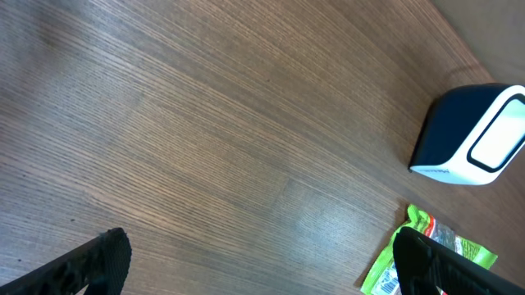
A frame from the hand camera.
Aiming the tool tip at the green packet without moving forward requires 15.5 cm right and 21.7 cm down.
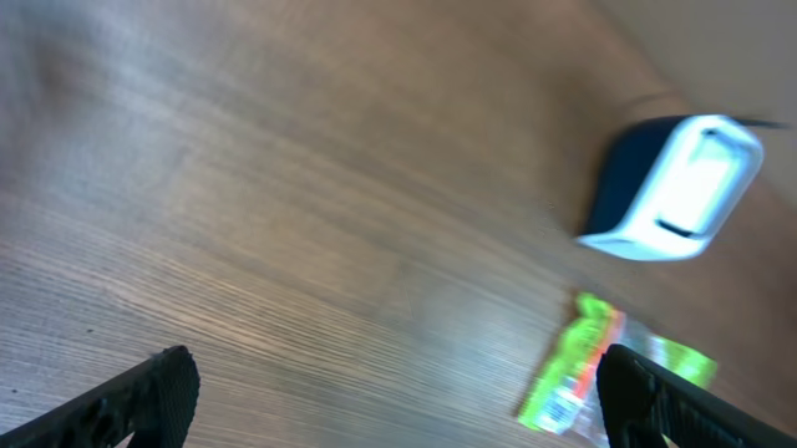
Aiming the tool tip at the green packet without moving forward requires 13.9 cm right and 22.2 cm down.
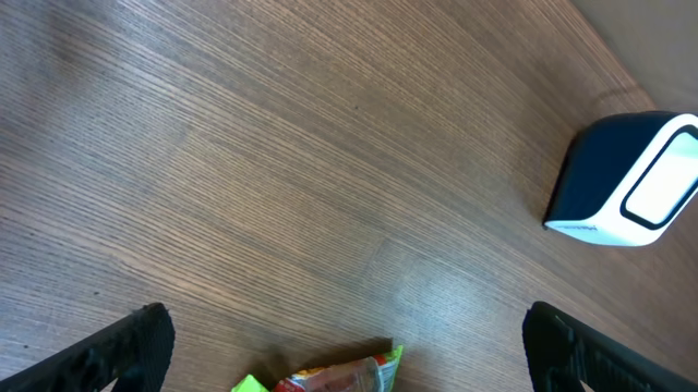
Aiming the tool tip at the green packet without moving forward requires 1.4 cm right and 17.1 cm down.
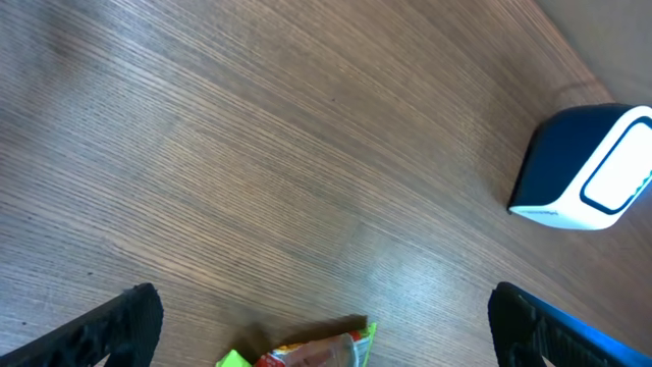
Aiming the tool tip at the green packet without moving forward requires 1.4 cm right and 17.0 cm down.
